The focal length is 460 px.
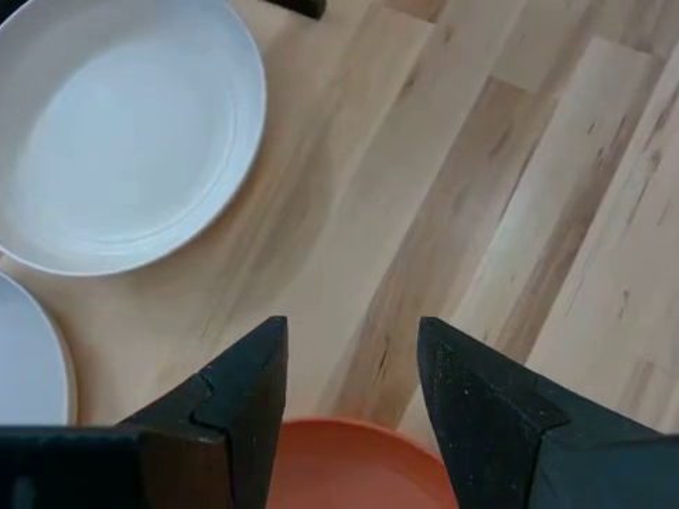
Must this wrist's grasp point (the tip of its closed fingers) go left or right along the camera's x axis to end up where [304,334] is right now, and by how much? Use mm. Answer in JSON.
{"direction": "left", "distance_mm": 25}

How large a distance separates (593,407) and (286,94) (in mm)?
267

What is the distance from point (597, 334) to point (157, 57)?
31.7 cm

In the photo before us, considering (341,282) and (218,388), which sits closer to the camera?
(218,388)

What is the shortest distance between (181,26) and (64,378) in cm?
23.2

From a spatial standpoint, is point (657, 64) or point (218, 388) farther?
point (657, 64)

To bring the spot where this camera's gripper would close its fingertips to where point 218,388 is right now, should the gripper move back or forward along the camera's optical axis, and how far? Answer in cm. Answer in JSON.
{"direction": "back", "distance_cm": 4.1}

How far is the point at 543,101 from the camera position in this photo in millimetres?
277

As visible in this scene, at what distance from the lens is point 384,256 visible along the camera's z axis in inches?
10.46

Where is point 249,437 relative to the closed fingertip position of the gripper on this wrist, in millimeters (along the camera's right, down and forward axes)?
(-18, 7, -44)

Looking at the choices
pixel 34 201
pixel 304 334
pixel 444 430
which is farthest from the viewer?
pixel 34 201

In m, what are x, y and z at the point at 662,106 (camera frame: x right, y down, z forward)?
(0.185, -0.085, 0.271)

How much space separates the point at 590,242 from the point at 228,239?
0.677 feet

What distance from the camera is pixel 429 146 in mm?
277

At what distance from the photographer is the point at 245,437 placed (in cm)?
6.3

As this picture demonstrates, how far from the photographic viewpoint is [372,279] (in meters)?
0.263

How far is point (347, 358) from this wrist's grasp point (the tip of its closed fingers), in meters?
0.151

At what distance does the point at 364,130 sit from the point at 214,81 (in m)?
0.103

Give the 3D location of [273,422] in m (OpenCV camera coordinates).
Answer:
(-0.012, 0.031, 0.083)

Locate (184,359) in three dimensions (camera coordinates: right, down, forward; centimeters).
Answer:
(-9.0, 6.1, 26.2)

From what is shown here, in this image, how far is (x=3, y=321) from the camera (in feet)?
0.899

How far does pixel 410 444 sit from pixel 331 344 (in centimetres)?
6.7

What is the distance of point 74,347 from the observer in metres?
0.268

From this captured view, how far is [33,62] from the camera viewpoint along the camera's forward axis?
29.2 centimetres

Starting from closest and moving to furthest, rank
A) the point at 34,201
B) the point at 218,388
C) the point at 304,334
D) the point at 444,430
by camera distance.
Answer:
the point at 218,388 → the point at 444,430 → the point at 304,334 → the point at 34,201

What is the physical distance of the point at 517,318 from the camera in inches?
9.96

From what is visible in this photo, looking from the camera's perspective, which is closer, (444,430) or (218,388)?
(218,388)
